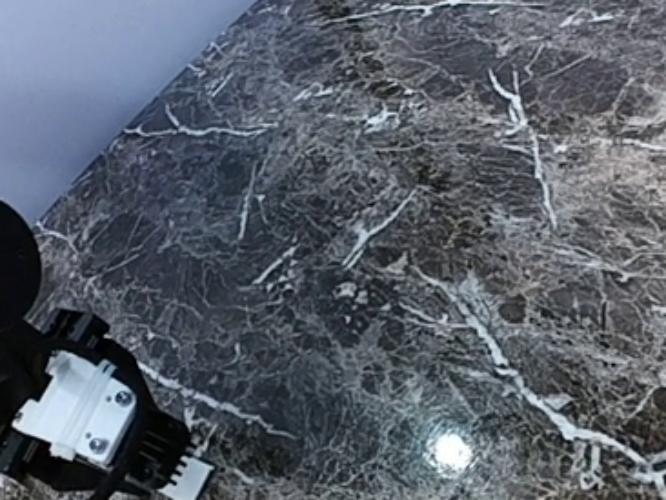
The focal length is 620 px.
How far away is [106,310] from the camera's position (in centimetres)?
51.6

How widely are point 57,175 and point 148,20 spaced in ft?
0.77

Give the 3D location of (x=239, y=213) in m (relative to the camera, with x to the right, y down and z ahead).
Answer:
(-0.076, -0.029, 0.500)

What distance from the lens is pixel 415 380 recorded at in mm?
322

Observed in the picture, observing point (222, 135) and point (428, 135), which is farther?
point (222, 135)

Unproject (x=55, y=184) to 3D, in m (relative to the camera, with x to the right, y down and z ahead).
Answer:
(-0.360, -0.084, 0.754)

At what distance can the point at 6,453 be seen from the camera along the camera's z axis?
28.8cm

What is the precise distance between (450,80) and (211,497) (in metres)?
0.34

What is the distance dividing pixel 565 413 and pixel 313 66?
1.427 feet

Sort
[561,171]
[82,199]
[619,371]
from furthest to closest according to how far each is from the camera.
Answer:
[82,199]
[561,171]
[619,371]

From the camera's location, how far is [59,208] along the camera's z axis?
70.7 cm

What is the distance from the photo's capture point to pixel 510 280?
330 mm

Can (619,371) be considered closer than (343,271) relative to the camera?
Yes

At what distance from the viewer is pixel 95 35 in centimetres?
72.9

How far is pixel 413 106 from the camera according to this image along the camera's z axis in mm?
472

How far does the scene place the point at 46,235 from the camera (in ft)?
2.23

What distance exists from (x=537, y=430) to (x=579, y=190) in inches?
5.75

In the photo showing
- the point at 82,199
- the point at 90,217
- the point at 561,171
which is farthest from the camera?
the point at 82,199

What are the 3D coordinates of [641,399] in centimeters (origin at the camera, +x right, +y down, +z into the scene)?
(13.9, 6.8, 25.3)

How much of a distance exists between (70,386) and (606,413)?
0.829 ft

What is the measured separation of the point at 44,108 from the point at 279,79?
32.7 cm

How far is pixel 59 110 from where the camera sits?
0.73 metres

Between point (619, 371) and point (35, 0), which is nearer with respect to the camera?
point (619, 371)
